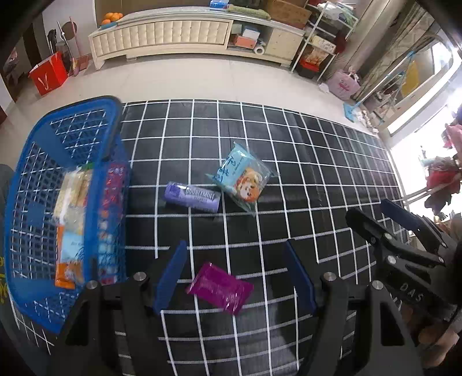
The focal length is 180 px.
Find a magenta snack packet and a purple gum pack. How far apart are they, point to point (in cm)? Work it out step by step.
Magenta snack packet: pixel (220, 288), depth: about 21.4 cm
Purple gum pack: pixel (192, 197), depth: about 23.6 cm
Offset across the image: about 12.9 cm
Depth offset = 23.6 - 21.4 = 2.2 cm
Distance = sqrt(offset across the image^2 + depth offset^2) = sqrt(12.9^2 + 2.2^2) = 13.1 cm
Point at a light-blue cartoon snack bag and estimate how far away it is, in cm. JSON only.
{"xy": [244, 177], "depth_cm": 24.6}
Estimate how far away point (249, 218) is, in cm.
26.3
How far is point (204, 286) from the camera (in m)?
0.21
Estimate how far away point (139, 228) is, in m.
0.23
